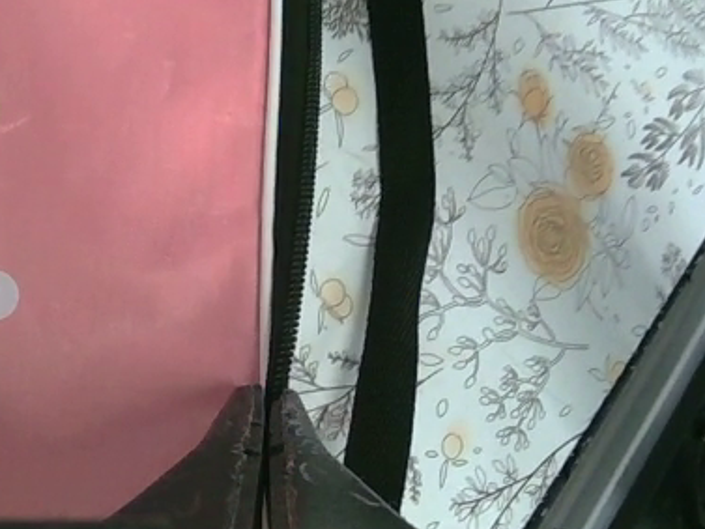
In camera coordinates, pixel <135, 157> has a depth of 6.3 inches.
From the lens, pixel <71, 208> is about 6.0 inches away.
Pixel <543, 126> lies at roughly 12.0 inches from the camera.
Pixel <345, 290> appears at a camera distance of 9.3 inches.
